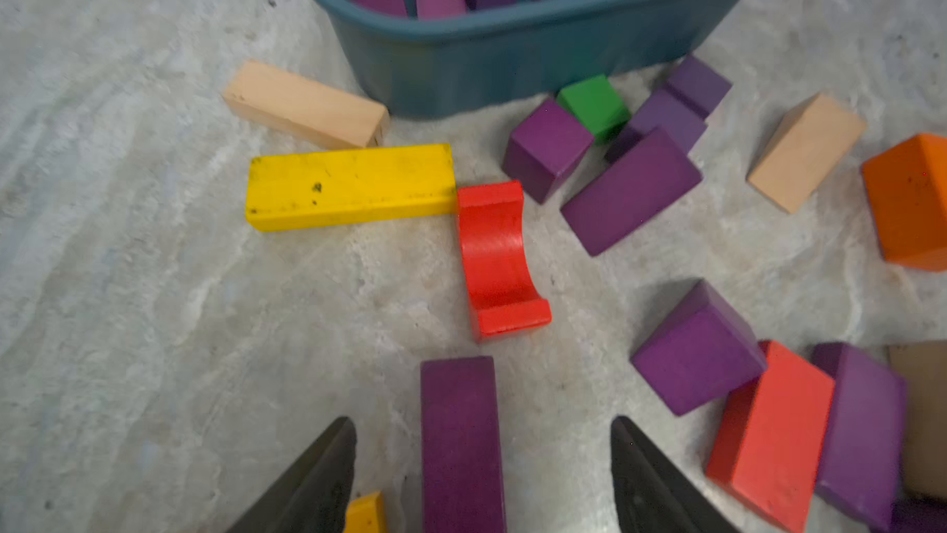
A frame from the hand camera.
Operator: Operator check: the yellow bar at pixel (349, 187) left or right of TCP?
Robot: Left, judging by the image.
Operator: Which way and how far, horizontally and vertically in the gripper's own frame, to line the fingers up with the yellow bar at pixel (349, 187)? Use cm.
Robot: Move 5.9 centimetres left and 3.4 centimetres up.
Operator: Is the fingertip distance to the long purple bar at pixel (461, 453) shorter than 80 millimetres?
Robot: Yes
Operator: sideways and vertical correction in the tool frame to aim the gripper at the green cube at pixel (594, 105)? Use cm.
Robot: Shift 5.7 centimetres right and 6.0 centimetres up.
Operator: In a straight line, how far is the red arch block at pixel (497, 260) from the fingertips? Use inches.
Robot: roughly 2.6 inches
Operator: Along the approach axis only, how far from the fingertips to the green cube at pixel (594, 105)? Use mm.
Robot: That'd be 128 millimetres.
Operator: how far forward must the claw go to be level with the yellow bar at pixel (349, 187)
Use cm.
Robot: Approximately 8.3 centimetres.
